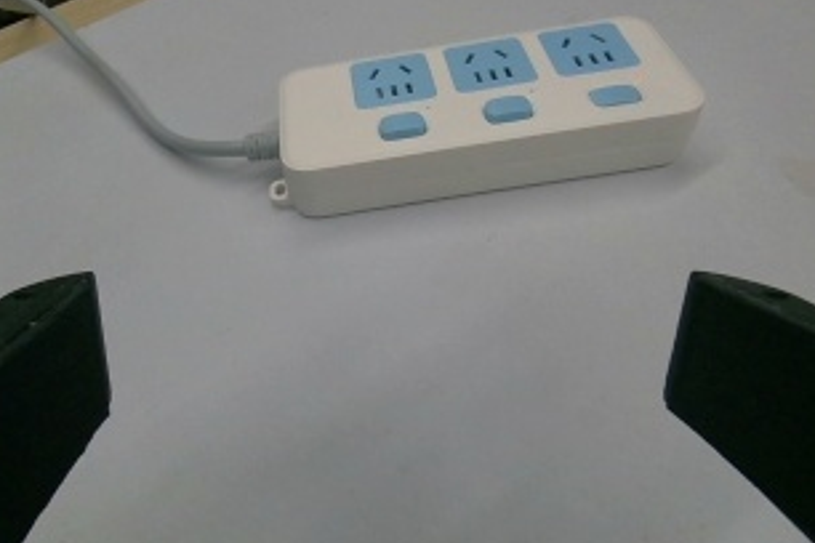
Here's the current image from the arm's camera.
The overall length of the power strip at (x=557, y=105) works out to 16.6cm.
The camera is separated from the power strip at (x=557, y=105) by 22.9cm.
